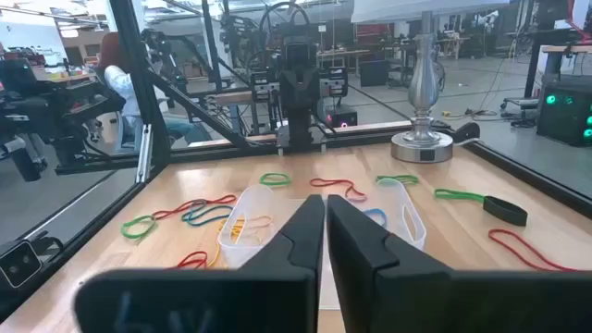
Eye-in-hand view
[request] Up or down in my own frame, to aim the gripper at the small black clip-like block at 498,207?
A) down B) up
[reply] A
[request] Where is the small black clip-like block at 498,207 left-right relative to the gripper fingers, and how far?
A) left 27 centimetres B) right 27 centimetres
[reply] B
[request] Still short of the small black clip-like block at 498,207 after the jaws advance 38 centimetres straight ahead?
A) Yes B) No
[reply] B
